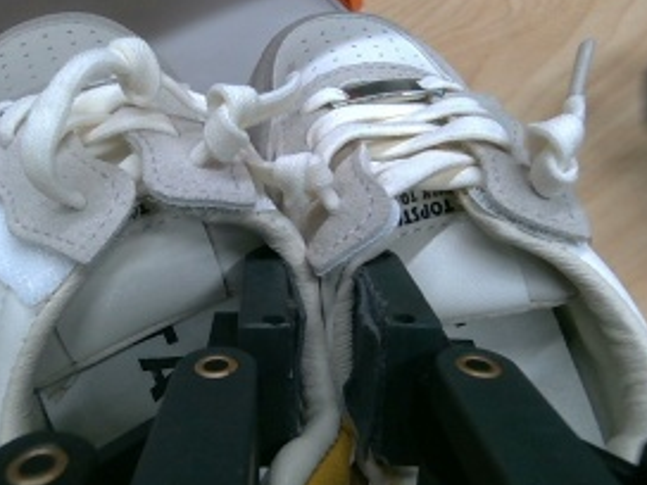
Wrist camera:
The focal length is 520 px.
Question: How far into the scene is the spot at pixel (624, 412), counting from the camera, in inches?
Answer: 4.4 in.

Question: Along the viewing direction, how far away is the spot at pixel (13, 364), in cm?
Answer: 8.2 cm.

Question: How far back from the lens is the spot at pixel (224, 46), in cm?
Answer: 23.6 cm.

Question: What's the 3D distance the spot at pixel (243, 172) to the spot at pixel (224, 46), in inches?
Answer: 6.4 in.

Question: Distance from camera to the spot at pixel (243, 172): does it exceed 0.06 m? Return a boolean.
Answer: True

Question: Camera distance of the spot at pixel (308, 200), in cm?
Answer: 10.2 cm.

